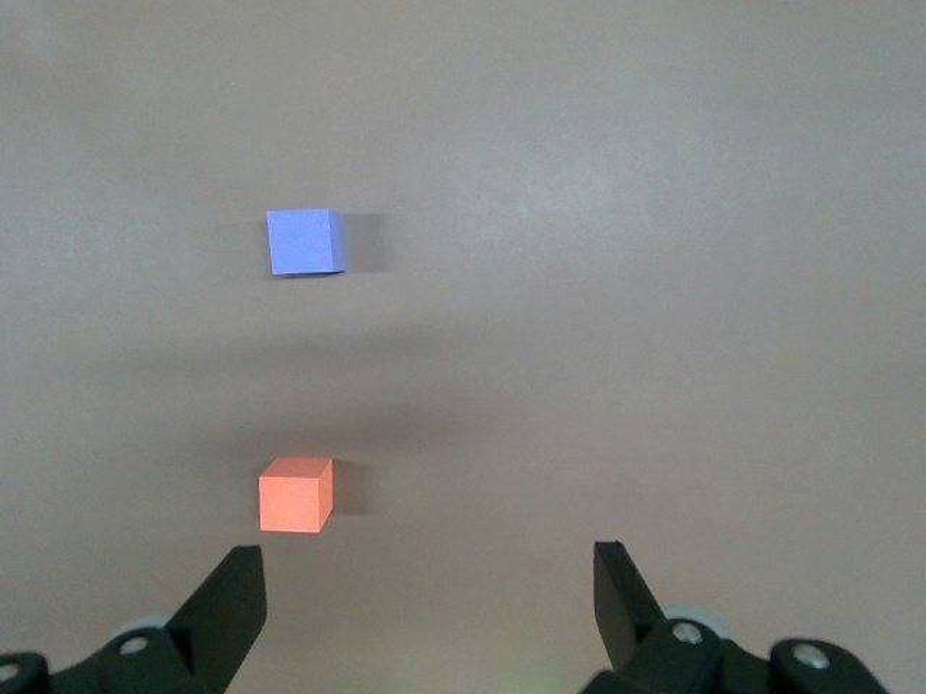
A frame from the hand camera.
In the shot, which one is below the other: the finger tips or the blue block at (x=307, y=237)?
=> The finger tips.
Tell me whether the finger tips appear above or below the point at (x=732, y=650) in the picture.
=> Above.
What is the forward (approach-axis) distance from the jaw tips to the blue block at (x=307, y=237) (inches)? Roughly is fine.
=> 15in.
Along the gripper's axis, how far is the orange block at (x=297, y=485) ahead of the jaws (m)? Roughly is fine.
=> 0.40m.
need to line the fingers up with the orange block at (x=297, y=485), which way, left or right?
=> Left.
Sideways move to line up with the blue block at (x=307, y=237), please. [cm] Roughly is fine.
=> Left by 14cm.
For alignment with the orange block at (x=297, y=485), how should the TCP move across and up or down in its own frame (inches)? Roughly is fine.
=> Left by 6in, then down by 5in.
